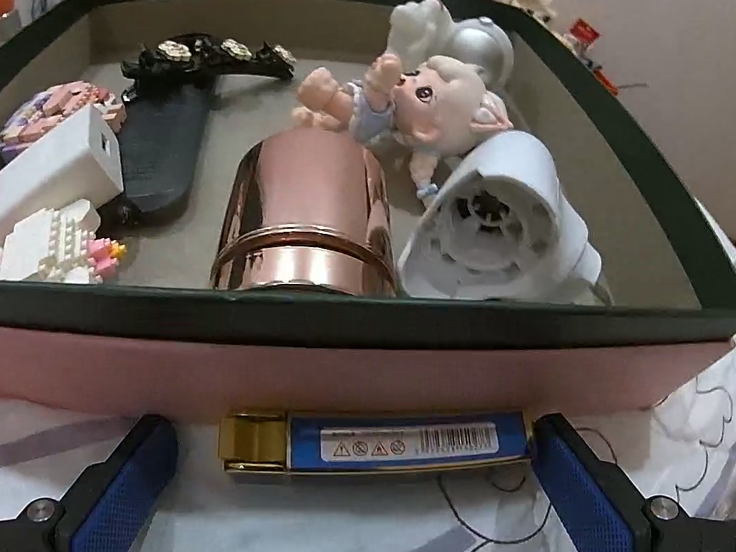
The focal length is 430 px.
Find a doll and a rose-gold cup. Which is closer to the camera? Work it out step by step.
Doll: at (439, 111), depth: about 13.9 cm
Rose-gold cup: at (308, 218), depth: about 9.5 cm
Depths: 9.5 < 13.9
Answer: rose-gold cup
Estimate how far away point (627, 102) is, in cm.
98.4
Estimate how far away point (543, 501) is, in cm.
10.4
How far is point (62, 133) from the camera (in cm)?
11.6
